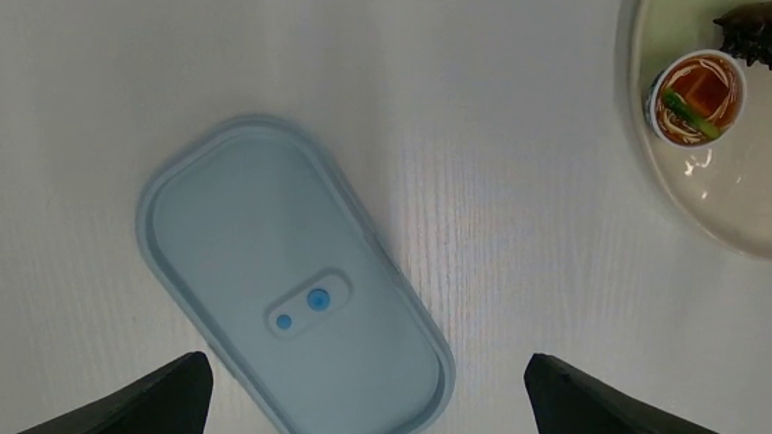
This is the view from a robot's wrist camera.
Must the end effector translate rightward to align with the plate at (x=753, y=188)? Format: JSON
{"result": true}
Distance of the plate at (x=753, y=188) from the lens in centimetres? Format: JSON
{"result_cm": 27.9}
